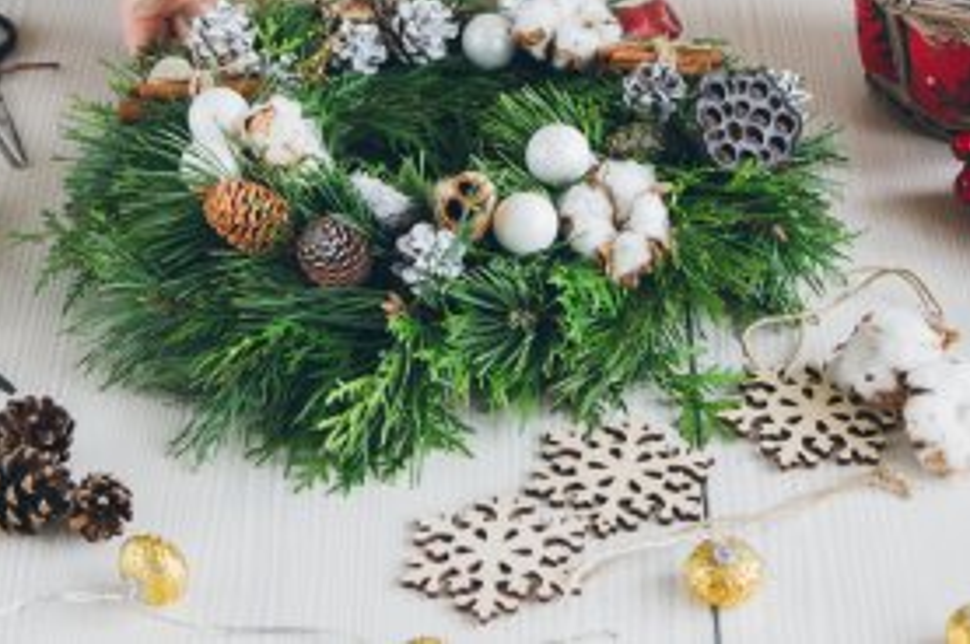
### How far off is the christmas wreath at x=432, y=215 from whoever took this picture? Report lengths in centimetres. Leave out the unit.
152.6

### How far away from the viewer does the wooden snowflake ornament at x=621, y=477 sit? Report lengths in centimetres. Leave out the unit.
146.7

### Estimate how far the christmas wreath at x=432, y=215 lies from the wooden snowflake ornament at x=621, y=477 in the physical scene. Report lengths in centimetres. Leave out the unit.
16.2

